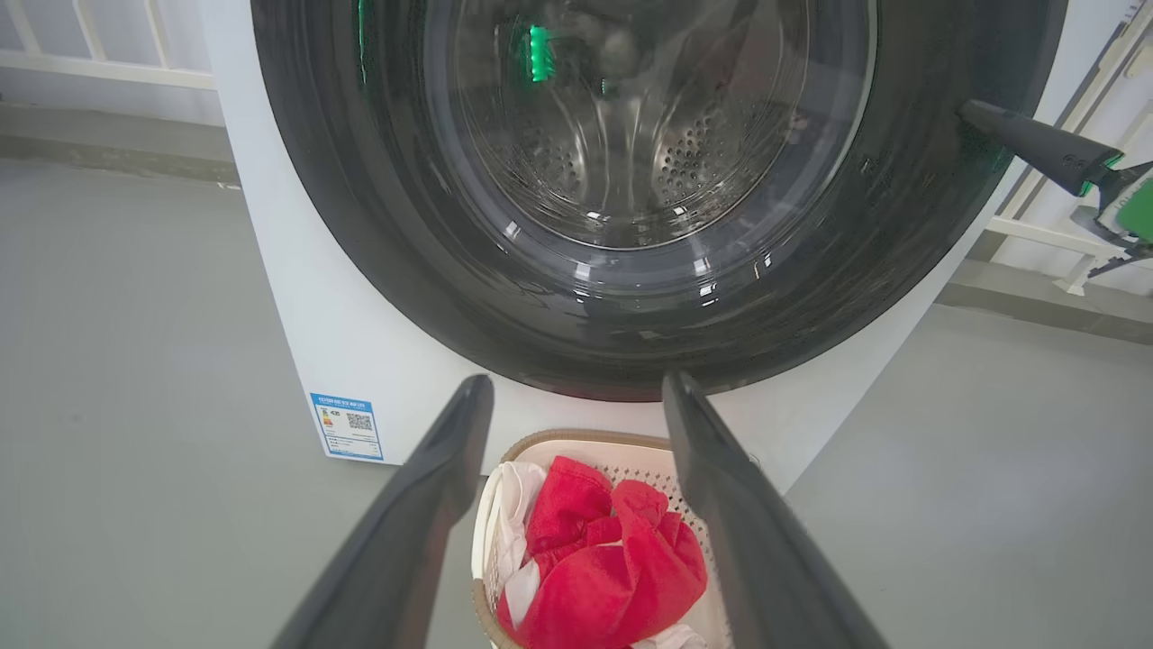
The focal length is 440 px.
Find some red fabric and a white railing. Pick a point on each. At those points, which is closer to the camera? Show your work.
Red fabric: pixel (622, 589), depth ≈ 36.2 cm
White railing: pixel (182, 75), depth ≈ 104.3 cm
Comparison: 36.2 < 104.3
Closer to the camera: red fabric
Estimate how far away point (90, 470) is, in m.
0.515
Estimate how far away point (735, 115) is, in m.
0.345
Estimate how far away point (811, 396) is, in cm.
46.3
